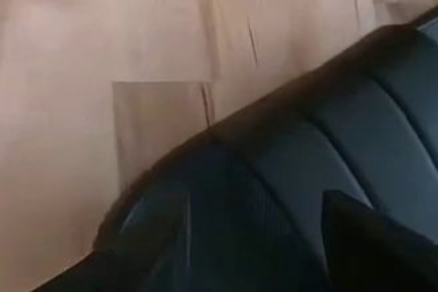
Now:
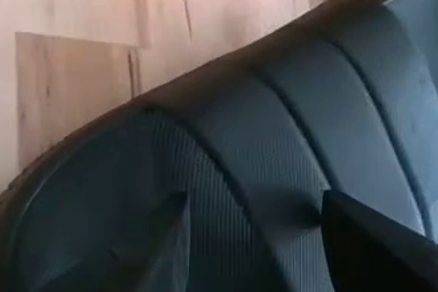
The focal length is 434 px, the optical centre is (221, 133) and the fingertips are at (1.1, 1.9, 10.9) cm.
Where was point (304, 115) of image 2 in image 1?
[344, 145]
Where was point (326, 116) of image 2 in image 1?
[366, 144]
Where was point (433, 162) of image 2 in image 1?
out of view
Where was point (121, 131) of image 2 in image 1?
[193, 160]
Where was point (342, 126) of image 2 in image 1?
[382, 153]
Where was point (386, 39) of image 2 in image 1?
[424, 67]
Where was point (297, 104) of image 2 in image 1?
[337, 136]
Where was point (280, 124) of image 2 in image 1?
[321, 153]
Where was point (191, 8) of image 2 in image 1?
[256, 39]
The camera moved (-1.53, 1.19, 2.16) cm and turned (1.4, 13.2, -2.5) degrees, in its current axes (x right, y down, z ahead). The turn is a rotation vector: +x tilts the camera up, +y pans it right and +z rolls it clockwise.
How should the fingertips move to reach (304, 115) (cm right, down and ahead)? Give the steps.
Same point in image 1: (344, 145)
Lens distortion: small
Without the rotation = (344, 145) rotated by (-1.4, -13.2, 2.5) degrees = (240, 158)
Disparity in x = 240 − 304 = -64 px
Pixels from centre = 240 − 221 = 19 px
Depth = (focal length × move right − pixels from centre × move ahead) / disparity = (434 × (-1.53) − 19 × 2.16) / (-64) = (-664.02 − 41.04) / (-64) = -705.06 / (-64) = 11.0 cm
Right of the camera = (x − centre x) × depth / focal length = (304 − 221) × 11.0 / 434 = 2.1 cm
Down from the camera = (y − centre y) × depth / focal length = (115 − 133) × 11.0 / 434 = -0.5 cm
From the fingertips = (right, down, depth) − fingertips = (2.1, -0.5, 11.0) − (1.1, 1.9, 10.9) = (1.0, -2.4, 0.1) cm
Is that point where the fingertips would close? no
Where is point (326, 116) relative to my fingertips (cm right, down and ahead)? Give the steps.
Same point in image 1: (366, 144)
Lens distortion: small
Without the rotation = (366, 144) rotated by (-1.4, -13.2, 2.5) degrees = (260, 158)
Disparity in x = 260 − 326 = -66 px
Pixels from centre = 260 − 221 = 39 px
Depth = (focal length × move right − pixels from centre × move ahead) / disparity = (434 × (-1.53) − 39 × 2.16) / (-66) = (-664.02 − 84.24) / (-66) = -748.26 / (-66) = 11.3 cm
Right of the camera = (x − centre x) × depth / focal length = (326 − 221) × 11.3 / 434 = 2.7 cm
Down from the camera = (y − centre y) × depth / focal length = (116 − 133) × 11.3 / 434 = -0.4 cm
From the fingertips = (right, down, depth) − fingertips = (2.7, -0.4, 11.3) − (1.1, 1.9, 10.9) = (1.6, -2.3, 0.4) cm
Is that point where the fingertips would close? no
